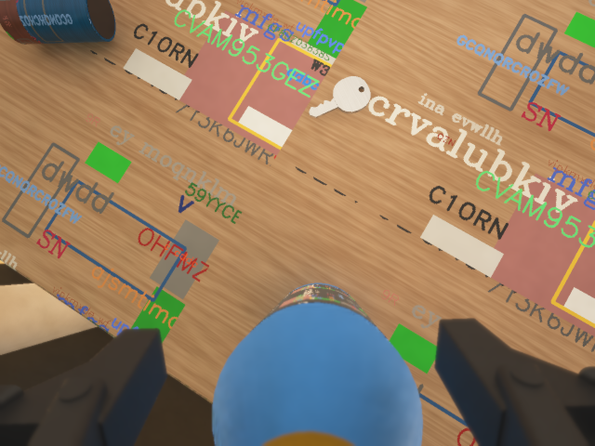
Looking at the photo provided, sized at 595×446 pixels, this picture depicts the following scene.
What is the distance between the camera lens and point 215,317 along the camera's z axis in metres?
0.23

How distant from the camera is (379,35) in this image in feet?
0.78

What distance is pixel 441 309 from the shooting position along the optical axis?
0.22 meters

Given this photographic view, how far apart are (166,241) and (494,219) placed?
0.690 ft

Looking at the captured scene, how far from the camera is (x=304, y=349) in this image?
0.279ft

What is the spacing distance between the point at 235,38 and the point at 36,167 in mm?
165

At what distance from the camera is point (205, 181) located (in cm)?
23.6

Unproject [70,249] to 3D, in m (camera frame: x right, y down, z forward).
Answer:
(-0.153, 0.018, 0.237)

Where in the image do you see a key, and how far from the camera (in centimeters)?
(345,98), 23.2 centimeters

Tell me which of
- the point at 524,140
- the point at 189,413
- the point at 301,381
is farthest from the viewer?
the point at 189,413

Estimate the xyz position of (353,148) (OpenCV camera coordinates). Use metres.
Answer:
(0.037, -0.049, 0.232)

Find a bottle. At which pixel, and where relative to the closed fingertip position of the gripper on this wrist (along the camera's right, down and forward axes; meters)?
[316, 379], offset (0.003, 0.005, -0.003)

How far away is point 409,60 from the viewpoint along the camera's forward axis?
0.24 meters

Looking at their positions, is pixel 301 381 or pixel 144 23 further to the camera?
pixel 144 23

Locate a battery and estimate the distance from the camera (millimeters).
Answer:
[58, 20], 225 millimeters

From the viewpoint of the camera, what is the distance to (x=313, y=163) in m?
0.23

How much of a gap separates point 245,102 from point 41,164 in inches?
5.86

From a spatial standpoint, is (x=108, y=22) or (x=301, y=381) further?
(x=108, y=22)

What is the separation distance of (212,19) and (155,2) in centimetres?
4.4

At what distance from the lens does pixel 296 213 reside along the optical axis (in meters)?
0.23
